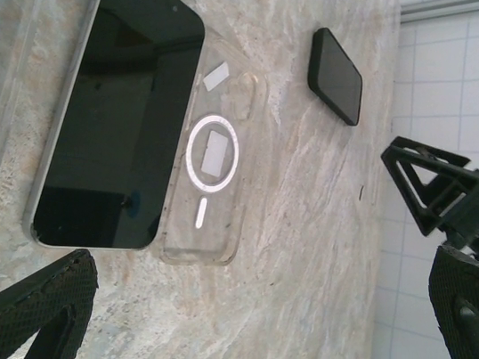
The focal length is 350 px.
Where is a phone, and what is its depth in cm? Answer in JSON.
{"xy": [97, 194], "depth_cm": 17.1}
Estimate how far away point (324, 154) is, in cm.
41.3
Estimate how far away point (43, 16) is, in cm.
15.5
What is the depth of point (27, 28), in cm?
14.9
